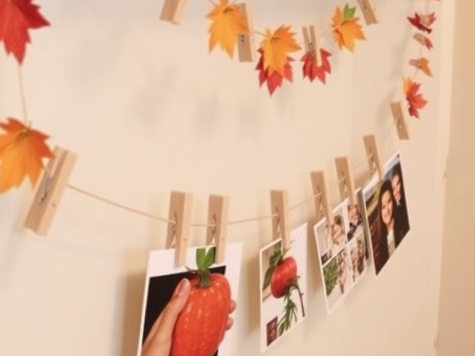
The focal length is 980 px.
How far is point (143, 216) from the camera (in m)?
0.97
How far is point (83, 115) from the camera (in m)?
0.91
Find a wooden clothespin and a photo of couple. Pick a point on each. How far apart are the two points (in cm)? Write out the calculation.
Wooden clothespin: pixel (49, 191), depth ≈ 76.3 cm
Photo of couple: pixel (386, 212), depth ≈ 119.6 cm
Offset across the image ≈ 35.0 cm
Depth offset = 119.6 - 76.3 = 43.3 cm
Total distance = sqrt(offset across the image^2 + depth offset^2) = sqrt(35.0^2 + 43.3^2) = 55.7 cm
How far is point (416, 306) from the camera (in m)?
1.32
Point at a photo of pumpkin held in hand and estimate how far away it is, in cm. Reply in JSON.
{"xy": [186, 318], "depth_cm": 91.1}
